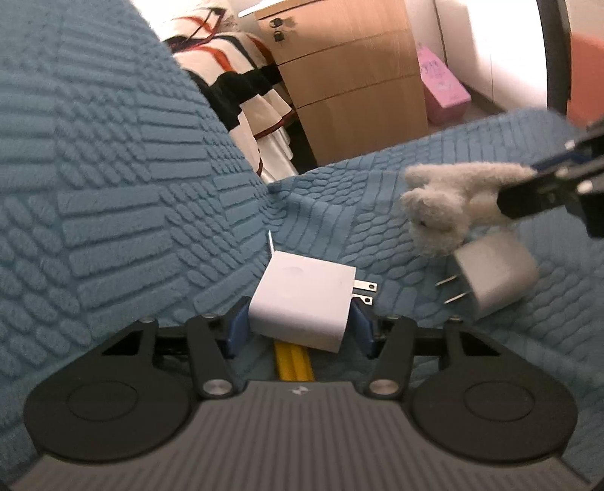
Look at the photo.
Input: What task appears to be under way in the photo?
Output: Gripping a small object
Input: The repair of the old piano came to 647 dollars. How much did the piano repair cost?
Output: The piano repair cost 647 dollars.
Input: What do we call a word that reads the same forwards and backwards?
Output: A word that reads the same in both directions is called a palindrome.
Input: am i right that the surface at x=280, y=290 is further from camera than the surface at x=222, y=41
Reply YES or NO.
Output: NO
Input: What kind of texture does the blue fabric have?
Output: Quilted, with raised stitched shapes
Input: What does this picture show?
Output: A black gripper holds a white plug adapter above a blue quilted cover, with a second plug and a small fluffy toy nearby and a wooden drawer unit in the background.
